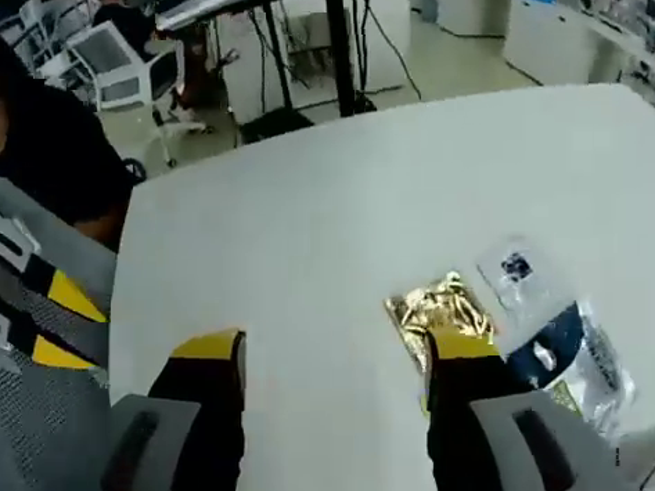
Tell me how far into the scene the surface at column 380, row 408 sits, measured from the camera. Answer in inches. 6.5in
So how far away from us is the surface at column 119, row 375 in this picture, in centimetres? 18.6cm
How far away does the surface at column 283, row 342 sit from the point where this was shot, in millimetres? 198mm
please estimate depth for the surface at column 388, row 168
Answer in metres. 0.279m
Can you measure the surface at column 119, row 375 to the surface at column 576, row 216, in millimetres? 450mm
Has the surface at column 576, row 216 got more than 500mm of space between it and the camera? no
